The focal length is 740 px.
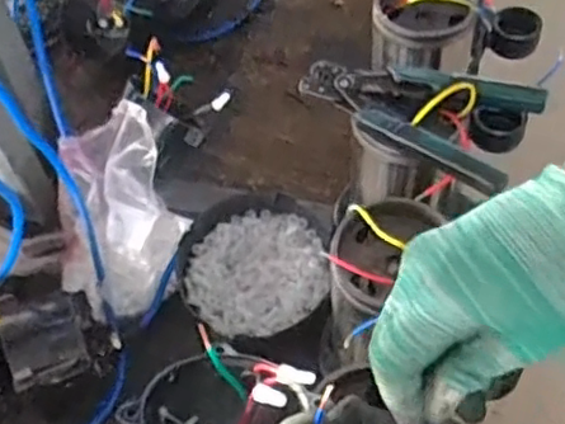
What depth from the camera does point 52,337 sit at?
1.973 feet

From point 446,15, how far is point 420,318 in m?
0.408

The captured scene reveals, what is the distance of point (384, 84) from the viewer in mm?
579

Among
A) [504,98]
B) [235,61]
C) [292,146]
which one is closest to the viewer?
[504,98]

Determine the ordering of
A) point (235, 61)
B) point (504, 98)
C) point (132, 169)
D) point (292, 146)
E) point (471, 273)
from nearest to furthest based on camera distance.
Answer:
1. point (471, 273)
2. point (504, 98)
3. point (132, 169)
4. point (292, 146)
5. point (235, 61)

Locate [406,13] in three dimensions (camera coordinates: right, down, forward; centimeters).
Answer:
(11.3, -18.0, 66.9)

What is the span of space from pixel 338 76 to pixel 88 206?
261mm

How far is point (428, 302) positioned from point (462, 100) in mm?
277

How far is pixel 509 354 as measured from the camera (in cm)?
34.8

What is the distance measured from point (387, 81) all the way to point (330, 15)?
0.360 m

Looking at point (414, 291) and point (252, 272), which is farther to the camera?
point (252, 272)

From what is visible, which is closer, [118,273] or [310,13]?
[118,273]

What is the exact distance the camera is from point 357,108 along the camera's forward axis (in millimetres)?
569

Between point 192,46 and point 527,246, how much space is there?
0.662 metres

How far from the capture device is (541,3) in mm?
2012

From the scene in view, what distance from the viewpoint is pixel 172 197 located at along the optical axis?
2.589ft

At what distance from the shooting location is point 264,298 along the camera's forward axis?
0.680m

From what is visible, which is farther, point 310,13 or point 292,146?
point 310,13

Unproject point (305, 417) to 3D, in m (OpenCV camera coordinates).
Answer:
(0.012, 0.104, 0.375)

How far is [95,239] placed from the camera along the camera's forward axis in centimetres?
68.5

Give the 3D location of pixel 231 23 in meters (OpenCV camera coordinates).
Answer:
(-0.062, -0.231, 0.910)

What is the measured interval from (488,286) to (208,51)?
0.655m

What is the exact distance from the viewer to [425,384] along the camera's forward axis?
36.2 cm
